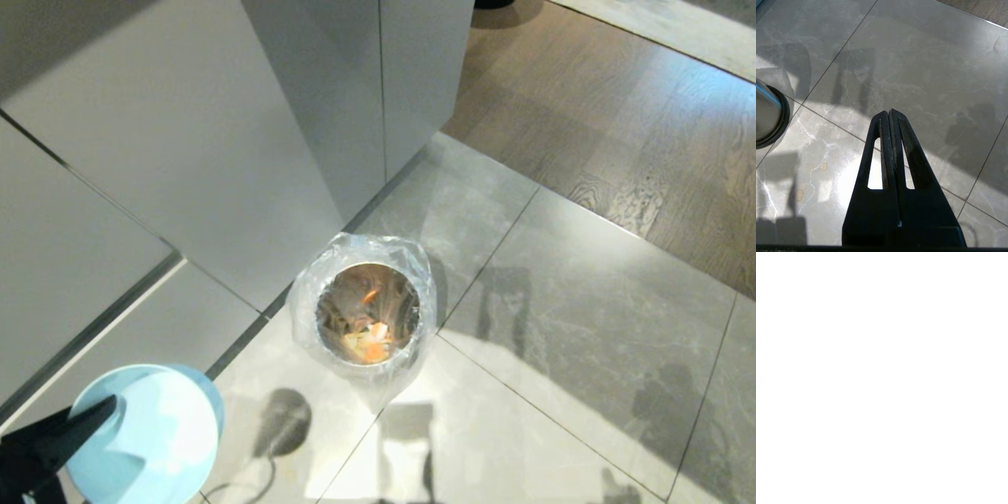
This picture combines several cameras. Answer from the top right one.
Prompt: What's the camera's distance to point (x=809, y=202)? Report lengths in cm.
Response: It's 65.8 cm away.

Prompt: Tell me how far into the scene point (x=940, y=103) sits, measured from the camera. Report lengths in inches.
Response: I'd estimate 28.5 in.

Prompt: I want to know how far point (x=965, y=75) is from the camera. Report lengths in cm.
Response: The camera is 74.7 cm from point (x=965, y=75).

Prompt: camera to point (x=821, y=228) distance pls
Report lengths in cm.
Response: Point (x=821, y=228) sits about 63.6 cm away.

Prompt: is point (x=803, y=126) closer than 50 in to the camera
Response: yes

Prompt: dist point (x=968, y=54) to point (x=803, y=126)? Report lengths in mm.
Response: Looks like 599 mm.

